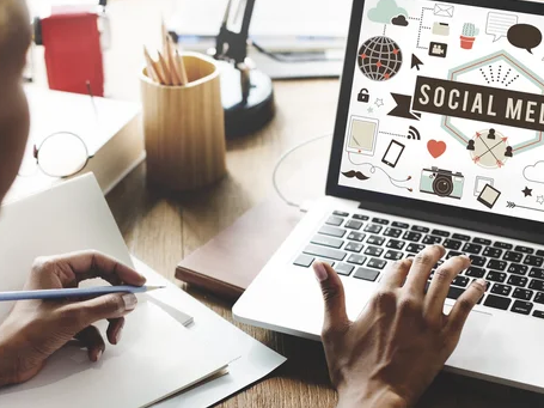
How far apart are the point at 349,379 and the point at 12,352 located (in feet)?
1.09

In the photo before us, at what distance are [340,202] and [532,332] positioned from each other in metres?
0.31

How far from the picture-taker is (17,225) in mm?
913

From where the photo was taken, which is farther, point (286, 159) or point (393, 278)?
point (286, 159)

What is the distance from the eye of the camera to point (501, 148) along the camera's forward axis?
0.97m

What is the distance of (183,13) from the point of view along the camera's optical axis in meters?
1.50

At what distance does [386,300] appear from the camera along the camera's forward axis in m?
0.82

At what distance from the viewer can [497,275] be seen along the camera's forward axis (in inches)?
36.0

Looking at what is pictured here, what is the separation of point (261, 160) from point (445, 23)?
0.38m

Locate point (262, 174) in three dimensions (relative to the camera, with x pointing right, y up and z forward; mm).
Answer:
(-14, 45, 1206)

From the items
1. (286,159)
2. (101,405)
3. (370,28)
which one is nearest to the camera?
(101,405)

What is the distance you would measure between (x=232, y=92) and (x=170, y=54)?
227mm

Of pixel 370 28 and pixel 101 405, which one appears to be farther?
pixel 370 28

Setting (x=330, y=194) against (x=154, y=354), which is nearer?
(x=154, y=354)

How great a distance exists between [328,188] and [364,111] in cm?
11

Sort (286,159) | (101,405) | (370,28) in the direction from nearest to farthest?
(101,405)
(370,28)
(286,159)

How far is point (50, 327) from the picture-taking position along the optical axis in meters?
0.81

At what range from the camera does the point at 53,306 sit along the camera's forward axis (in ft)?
2.73

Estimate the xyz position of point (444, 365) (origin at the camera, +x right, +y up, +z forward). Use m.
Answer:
(0.17, -0.16, 0.80)

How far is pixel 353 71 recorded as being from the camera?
1.01 meters

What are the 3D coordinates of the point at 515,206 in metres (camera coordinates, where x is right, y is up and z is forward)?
(0.29, 0.00, 0.97)

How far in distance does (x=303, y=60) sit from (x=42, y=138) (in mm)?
555

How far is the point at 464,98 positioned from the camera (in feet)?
3.21
